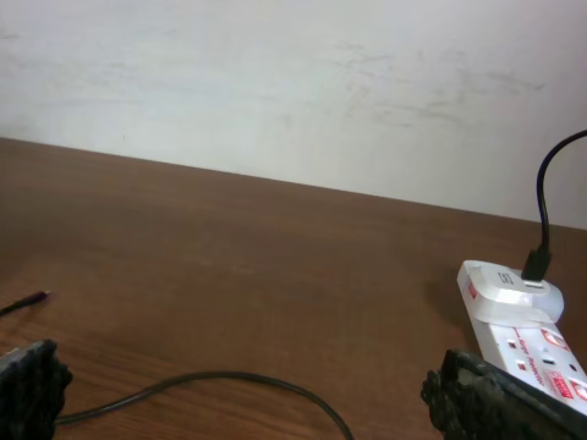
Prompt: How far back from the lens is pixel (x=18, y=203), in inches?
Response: 18.4

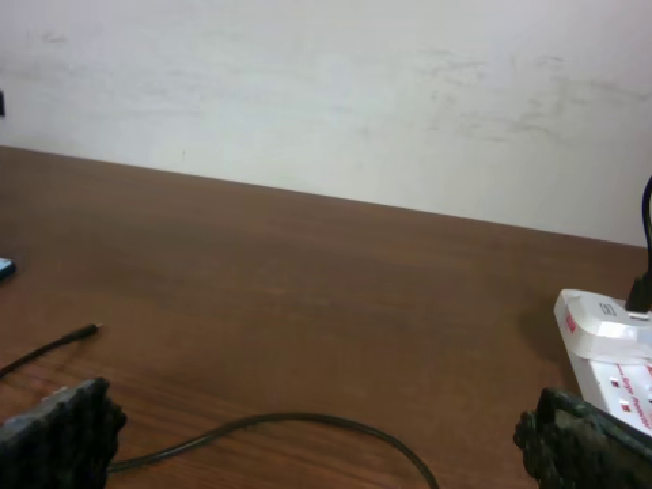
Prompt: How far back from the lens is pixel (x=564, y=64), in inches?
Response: 19.8

